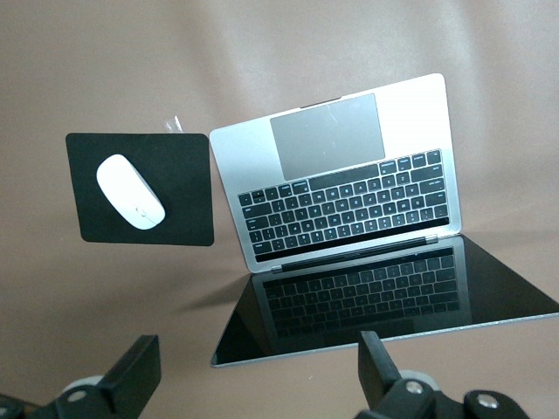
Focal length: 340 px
- If the camera image is displayed rotated a half-turn, which side, right or left, would the laptop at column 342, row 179 be on relative to the mouse?
- left
- If I draw an arrow from the gripper to the laptop, does it point right or left?
- right
- A guess about which side of the trackpad the mouse is on turned out incorrect. Which side was guessed, right or left?
- right
- In a 180-degree rotated copy of this photo, is the gripper to the left of the trackpad?
- no
